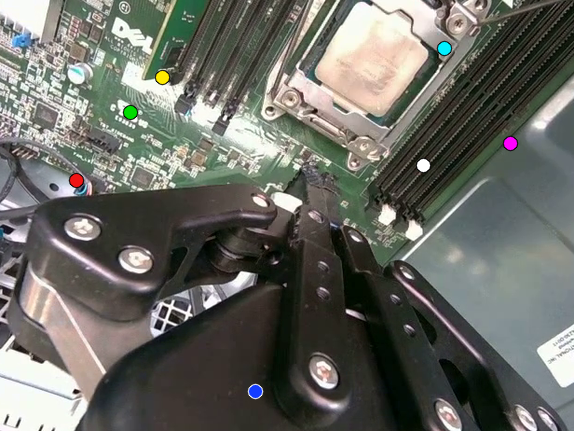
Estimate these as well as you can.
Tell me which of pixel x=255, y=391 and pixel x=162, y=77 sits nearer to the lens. pixel x=255, y=391
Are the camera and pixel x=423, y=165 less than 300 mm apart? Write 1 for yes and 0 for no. 1
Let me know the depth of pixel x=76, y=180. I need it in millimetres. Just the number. 229
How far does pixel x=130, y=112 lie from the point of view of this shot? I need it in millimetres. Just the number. 196
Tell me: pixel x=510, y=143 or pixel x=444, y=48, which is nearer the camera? pixel x=444, y=48
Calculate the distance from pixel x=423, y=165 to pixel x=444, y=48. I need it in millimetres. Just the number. 61
